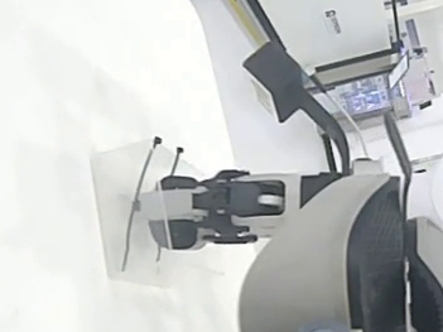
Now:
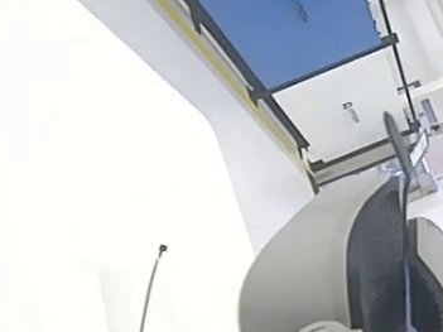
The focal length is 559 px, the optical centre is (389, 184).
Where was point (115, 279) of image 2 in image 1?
[101, 167]
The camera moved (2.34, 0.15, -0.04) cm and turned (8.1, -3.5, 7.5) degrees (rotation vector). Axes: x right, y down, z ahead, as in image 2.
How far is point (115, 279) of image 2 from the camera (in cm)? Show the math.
In image 1: (101, 167)
Lens distortion: small
Corrected for the turn = (101, 167) rotated by (-8.1, 3.5, -7.5) degrees = (146, 280)
Disparity in x = 146 - 115 = 31 px
Pixels from centre = 146 - 389 = -243 px
Depth = (focal length * move right - pixels from centre * move ahead) / disparity = (559 * 2.34 - (-243) * (-0.04)) / 31 = (1308.06 - 9.72) / 31 = 1298.34 / 31 = 41.9 cm
